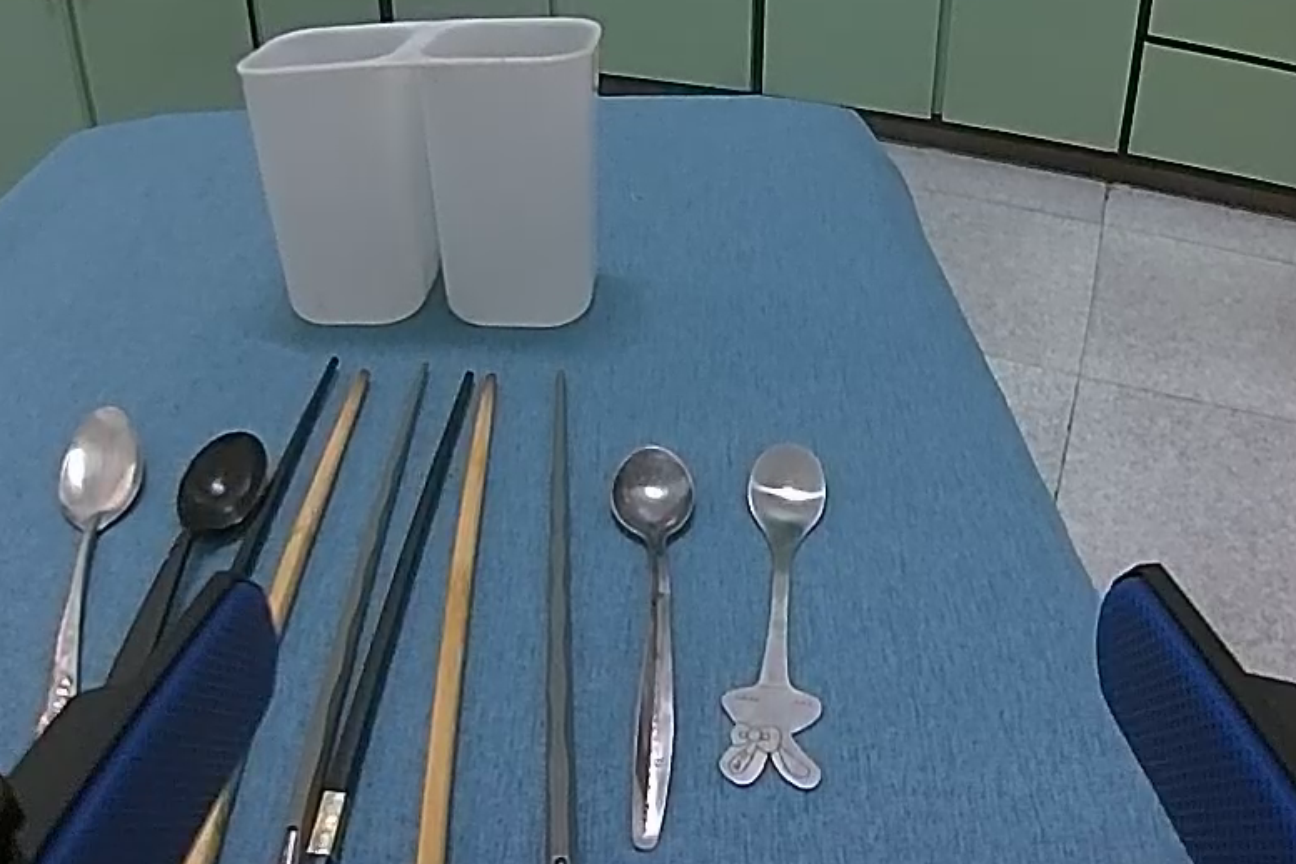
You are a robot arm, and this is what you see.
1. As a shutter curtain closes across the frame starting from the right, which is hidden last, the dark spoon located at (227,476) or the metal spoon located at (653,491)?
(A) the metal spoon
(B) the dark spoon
B
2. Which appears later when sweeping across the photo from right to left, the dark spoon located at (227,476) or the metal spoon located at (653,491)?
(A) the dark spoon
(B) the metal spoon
A
